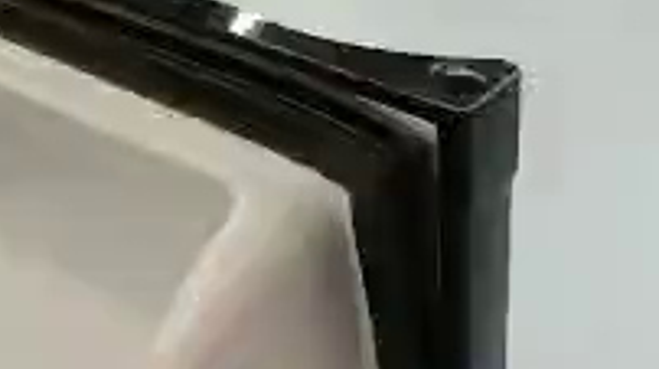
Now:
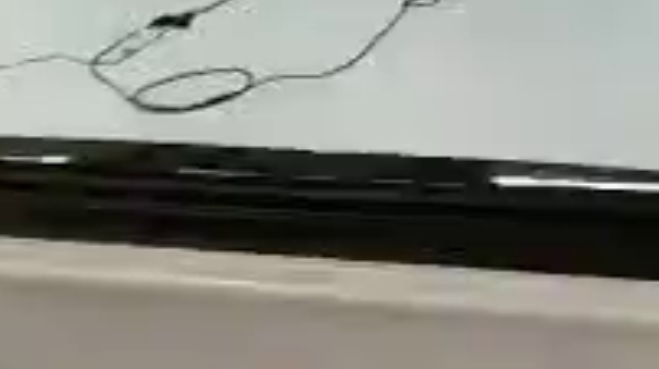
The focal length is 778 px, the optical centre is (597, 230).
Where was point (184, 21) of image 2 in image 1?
out of view
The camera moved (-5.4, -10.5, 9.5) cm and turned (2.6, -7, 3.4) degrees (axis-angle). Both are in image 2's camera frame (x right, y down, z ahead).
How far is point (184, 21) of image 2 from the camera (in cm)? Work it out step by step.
Same point in image 1: out of view, so can't triangulate
Depth ~ 258.6 cm
